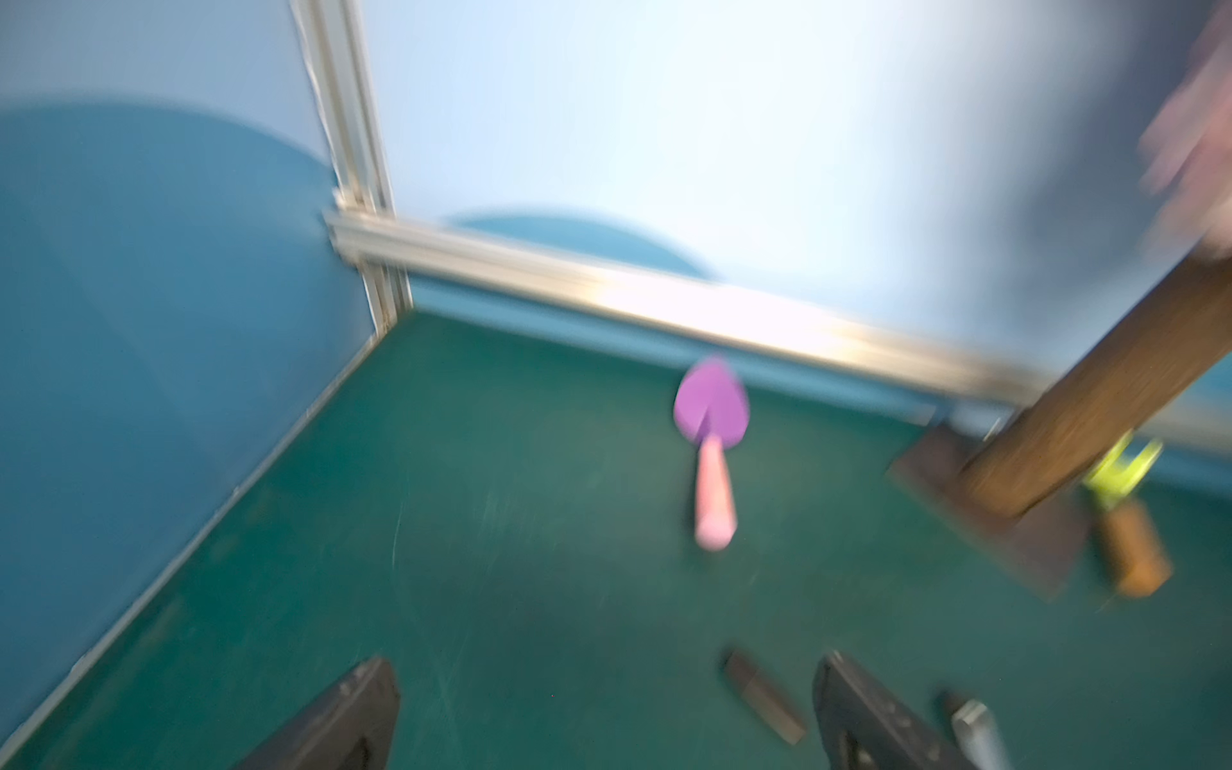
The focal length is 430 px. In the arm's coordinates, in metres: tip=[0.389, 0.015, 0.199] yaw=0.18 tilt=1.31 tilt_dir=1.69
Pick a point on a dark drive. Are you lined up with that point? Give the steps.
Dark drive: pixel (764, 697)
Where the gripper would land if it went straight down: below the picture
Error right in the picture ≈ 0.127 m
Error up in the picture ≈ 0.039 m
Picture right, in the arm's axes = (cos(yaw), sin(yaw)) = (cos(0.18), sin(0.18)) = (0.984, 0.179)
Picture up, in the arm's axes = (-sin(yaw), cos(yaw)) = (-0.179, 0.984)
Move = error right × picture right + error up × picture up = 0.127 × (0.984, 0.179) + 0.039 × (-0.179, 0.984) = (0.118, 0.061) m
New position = tip + move = (0.389, 0.015) + (0.118, 0.061) = (0.507, 0.076) m
Distance to move = √(0.118² + 0.061²) = 0.133 m
Lined up (within 0.02 m)? 0.133 ≥ 0.02, so no
